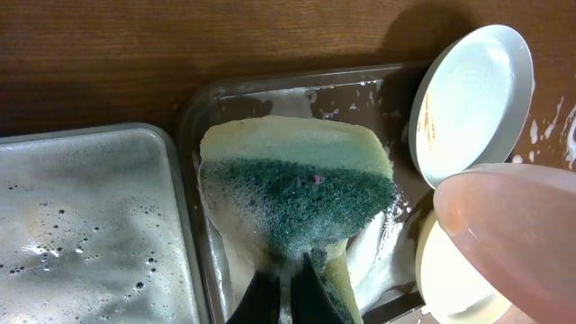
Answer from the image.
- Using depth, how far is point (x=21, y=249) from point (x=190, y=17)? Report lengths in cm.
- approx. 20.8 centimetres
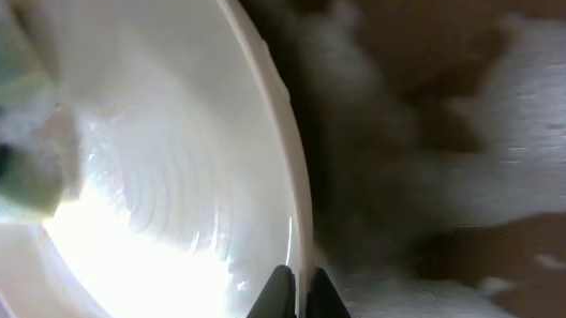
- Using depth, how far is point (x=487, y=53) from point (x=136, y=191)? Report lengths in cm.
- approx. 11.8 centimetres
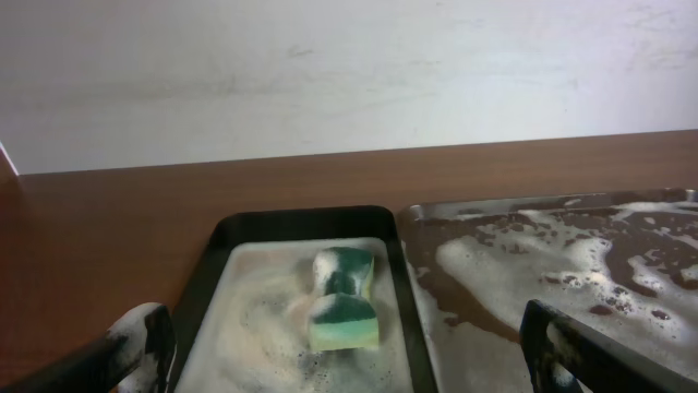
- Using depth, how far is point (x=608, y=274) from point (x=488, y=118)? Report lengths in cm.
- approx. 35.7 centimetres
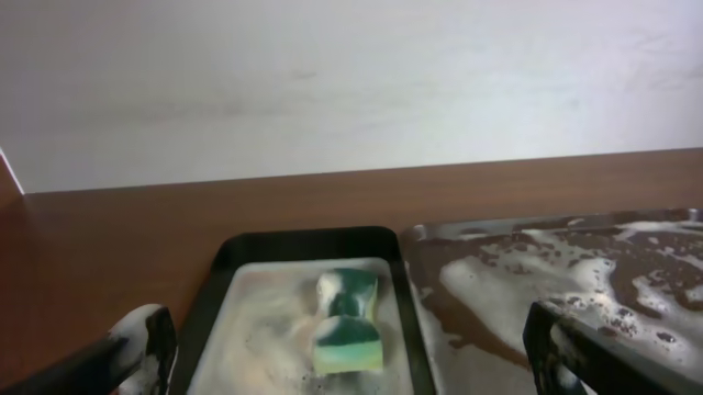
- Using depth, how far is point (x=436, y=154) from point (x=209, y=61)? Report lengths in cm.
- approx. 41.1 centimetres
